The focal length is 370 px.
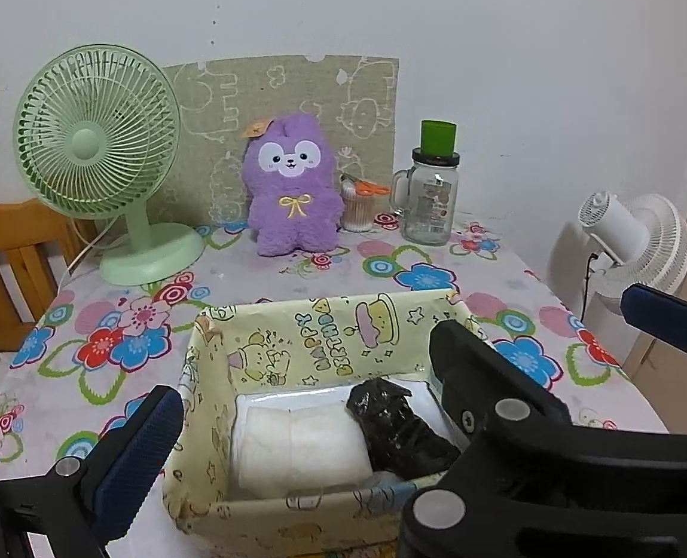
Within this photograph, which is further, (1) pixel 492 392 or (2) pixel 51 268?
(2) pixel 51 268

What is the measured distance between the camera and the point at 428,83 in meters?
0.561

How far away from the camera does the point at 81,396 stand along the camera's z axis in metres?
0.280

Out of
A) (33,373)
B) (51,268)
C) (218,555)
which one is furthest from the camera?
(51,268)

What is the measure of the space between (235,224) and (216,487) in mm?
497

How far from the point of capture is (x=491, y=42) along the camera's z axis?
0.530 meters

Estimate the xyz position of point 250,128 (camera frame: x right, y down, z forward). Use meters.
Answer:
(-0.142, -0.233, 0.523)

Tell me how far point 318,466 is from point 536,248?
2.514ft

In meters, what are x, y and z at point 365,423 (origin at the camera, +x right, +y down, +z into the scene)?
(0.016, 0.099, 0.240)

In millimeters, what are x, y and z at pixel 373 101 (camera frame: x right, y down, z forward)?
(52, -297, 565)

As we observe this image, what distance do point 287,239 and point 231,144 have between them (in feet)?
0.680

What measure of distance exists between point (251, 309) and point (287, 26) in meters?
0.474

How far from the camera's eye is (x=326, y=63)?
1.703 feet

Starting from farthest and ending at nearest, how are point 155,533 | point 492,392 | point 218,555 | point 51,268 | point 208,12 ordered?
1. point 51,268
2. point 208,12
3. point 155,533
4. point 218,555
5. point 492,392

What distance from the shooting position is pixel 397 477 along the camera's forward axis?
8.86 inches

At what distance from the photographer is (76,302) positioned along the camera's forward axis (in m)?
0.406

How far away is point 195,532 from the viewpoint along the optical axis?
12.5cm

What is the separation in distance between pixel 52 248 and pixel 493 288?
2.568 ft

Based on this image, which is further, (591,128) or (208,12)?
(591,128)

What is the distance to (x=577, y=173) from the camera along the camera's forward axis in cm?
70.1

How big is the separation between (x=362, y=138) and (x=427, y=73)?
0.167 m

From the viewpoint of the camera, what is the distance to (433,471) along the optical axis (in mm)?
204
